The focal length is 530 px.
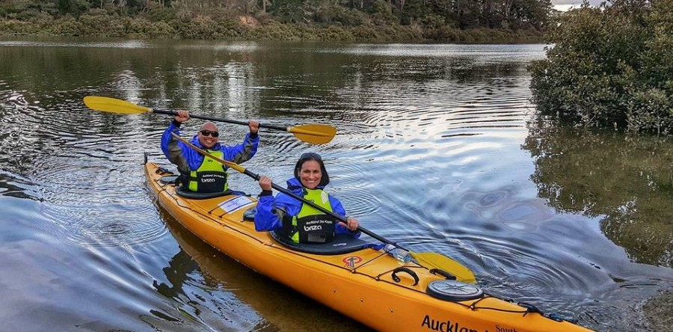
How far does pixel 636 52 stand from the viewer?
474 inches

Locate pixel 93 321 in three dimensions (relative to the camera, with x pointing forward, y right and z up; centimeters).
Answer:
(459, -212, -135)

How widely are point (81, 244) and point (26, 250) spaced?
0.55 m

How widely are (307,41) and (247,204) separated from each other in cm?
5249

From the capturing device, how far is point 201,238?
6367 mm

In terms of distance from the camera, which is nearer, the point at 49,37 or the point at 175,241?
the point at 175,241

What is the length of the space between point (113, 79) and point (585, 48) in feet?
54.5

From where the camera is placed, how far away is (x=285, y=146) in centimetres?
1104

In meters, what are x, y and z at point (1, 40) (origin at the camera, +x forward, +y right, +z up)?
(40.50, -25.82, 9.70)

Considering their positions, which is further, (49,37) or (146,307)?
(49,37)

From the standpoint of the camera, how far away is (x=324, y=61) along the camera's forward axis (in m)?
31.6

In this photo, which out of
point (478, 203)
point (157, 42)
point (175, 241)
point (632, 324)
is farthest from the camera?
point (157, 42)

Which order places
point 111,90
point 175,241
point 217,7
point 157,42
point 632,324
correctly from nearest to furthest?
point 632,324
point 175,241
point 111,90
point 157,42
point 217,7

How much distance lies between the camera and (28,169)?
29.5 ft

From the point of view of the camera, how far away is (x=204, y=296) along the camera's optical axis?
16.8ft

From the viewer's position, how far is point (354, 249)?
497 cm

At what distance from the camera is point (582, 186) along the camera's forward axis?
840cm

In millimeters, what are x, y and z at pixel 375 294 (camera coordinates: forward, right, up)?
(4320, 322, -1053)

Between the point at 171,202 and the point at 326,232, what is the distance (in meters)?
2.65

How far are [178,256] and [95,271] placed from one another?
89cm

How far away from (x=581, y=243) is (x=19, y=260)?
20.8 ft

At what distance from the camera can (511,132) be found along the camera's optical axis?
1234 centimetres

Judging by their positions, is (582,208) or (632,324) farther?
(582,208)
